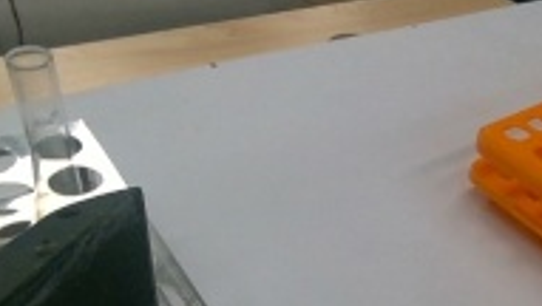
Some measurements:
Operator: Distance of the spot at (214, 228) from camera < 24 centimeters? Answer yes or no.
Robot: No
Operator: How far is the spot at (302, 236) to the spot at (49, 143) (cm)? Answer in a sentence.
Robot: The real-world distance between the spot at (302, 236) and the spot at (49, 143) is approximately 13.3 centimeters.
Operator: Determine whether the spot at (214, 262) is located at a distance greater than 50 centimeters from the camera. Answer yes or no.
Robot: No
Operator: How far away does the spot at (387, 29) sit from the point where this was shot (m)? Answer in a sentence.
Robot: From the viewpoint of this photo, the spot at (387, 29) is 0.598 meters away.
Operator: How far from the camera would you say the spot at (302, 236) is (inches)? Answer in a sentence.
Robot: Seen from the camera, the spot at (302, 236) lies at a depth of 12.9 inches.
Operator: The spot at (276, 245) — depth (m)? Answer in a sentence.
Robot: The spot at (276, 245) is at a depth of 0.323 meters.
